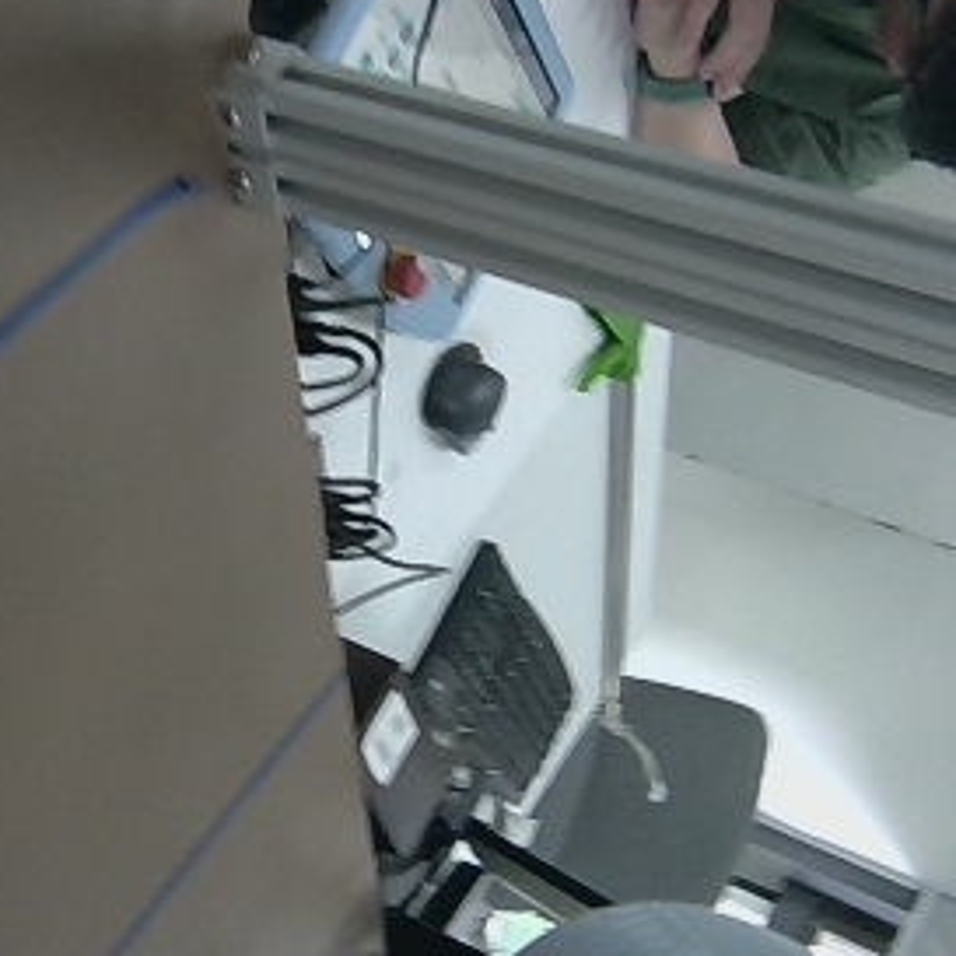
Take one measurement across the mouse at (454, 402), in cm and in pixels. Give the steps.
Real size ≈ 6.3 cm
Endpoints: (430, 427), (492, 365)
Apparent size = √((492 − 430)² + (427 − 365)²) = 88 px
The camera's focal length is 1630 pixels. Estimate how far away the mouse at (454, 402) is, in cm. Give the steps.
Distance = focal length × real size ÷ apparent size = 1630 × 6.3 ÷ 88 = 116.7 cm
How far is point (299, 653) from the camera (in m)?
0.91
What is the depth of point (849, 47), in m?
1.32
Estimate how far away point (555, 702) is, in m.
1.67
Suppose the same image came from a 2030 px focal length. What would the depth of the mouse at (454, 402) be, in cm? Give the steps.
Distance = focal length × real size ÷ apparent size = 2030 × 6.3 ÷ 88 = 145.3 cm
